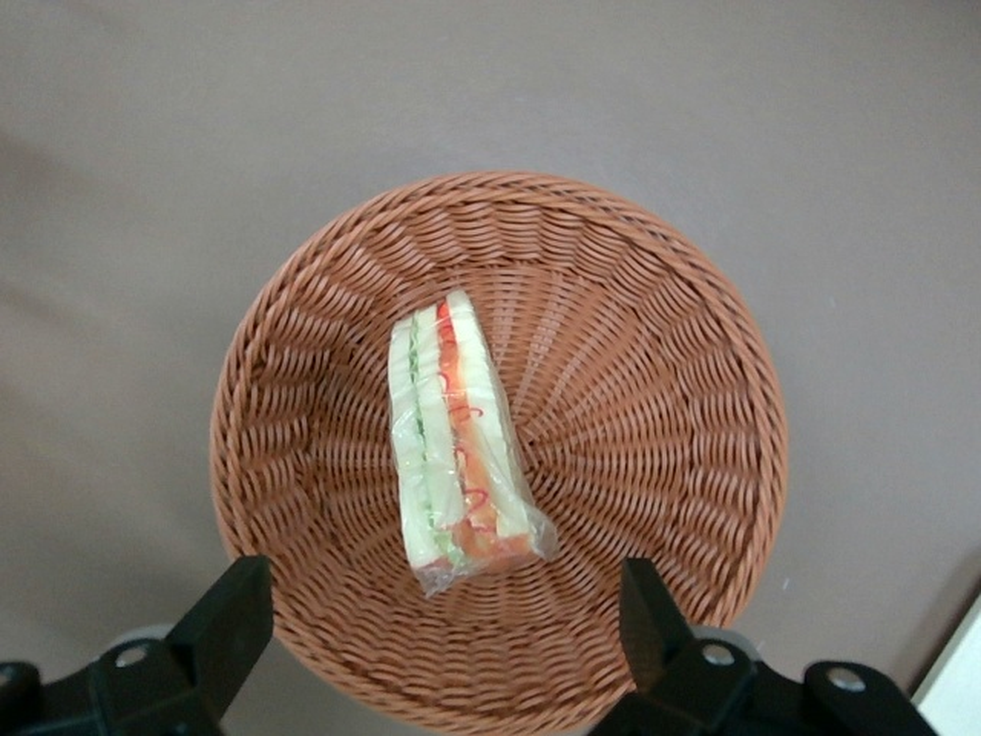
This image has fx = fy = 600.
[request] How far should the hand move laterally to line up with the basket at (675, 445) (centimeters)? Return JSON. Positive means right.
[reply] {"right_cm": 11.5}
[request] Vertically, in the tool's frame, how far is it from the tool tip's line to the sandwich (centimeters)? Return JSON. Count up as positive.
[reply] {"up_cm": 1.0}
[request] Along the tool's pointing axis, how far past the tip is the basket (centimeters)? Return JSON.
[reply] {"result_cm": 17.2}
